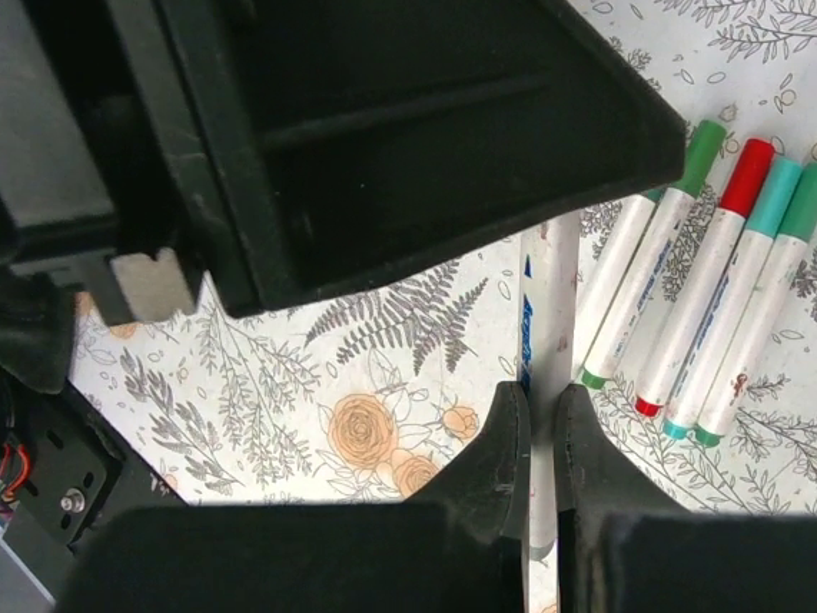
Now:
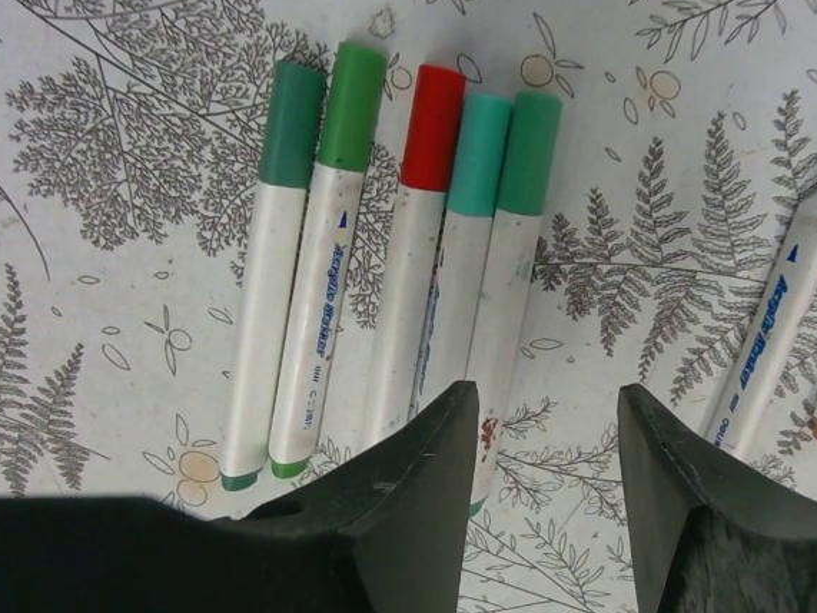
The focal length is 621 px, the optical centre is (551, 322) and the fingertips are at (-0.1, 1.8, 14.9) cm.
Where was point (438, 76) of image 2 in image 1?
[758, 146]
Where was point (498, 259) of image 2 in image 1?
[774, 265]
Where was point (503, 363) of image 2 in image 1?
[760, 340]
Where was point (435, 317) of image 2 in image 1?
[721, 296]
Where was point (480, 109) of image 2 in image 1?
[781, 169]
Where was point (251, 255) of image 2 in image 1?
[613, 238]
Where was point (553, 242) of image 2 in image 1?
[811, 264]
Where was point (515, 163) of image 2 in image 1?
[797, 206]
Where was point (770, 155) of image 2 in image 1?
out of view
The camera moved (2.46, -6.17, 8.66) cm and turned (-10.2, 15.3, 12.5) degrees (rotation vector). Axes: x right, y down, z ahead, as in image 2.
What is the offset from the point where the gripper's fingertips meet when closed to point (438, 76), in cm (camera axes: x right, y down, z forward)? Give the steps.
Same point in image 1: (758, 146)
Lens distortion: small
Without the rotation = (758, 146) rotated by (10.2, -15.3, -12.5) degrees = (539, 5)
Parallax in x = 539 - 438 = 101 px
Pixels from centre = 539 - 551 = -12 px
Depth = (focal length × move right - pixels from centre × move ahead) / parallax = (621 × 2.46 - (-12) × 8.66) / 101 = (1527.66 - (-103.92)) / 101 = 1631.58 / 101 = 16.2 cm
Right of the camera = (x - centre x) × depth / focal length = (438 - 551) × 16.2 / 621 = -2.9 cm
Down from the camera = (y - centre y) × depth / focal length = (76 - 322) × 16.2 / 621 = -6.4 cm
Offset = (right, down, depth) - fingertips = (-2.9, -6.4, 16.2) - (-0.1, 1.8, 14.9) = (-2.8, -8.2, 1.3) cm
Between the fingers? no
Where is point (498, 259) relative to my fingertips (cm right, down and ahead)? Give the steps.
Same point in image 1: (774, 265)
Lens distortion: small
Without the rotation = (774, 265) rotated by (10.2, -15.3, -12.5) degrees = (576, 128)
Parallax in y = 128 - 259 = -131 px
Pixels from centre = 128 - 322 = -194 px
Depth = (focal length × move down - pixels from centre × move ahead) / parallax = (621 × (-6.17) - (-194) × 8.66) / (-131) = (-3831.57 - (-1680.04)) / (-131) = -2151.53 / (-131) = 16.4 cm
Right of the camera = (x - centre x) × depth / focal length = (498 - 551) × 16.4 / 621 = -1.4 cm
Down from the camera = (y - centre y) × depth / focal length = (259 - 322) × 16.4 / 621 = -1.7 cm
Offset = (right, down, depth) - fingertips = (-1.4, -1.7, 16.4) - (-0.1, 1.8, 14.9) = (-1.3, -3.5, 1.5) cm
Between the fingers? no
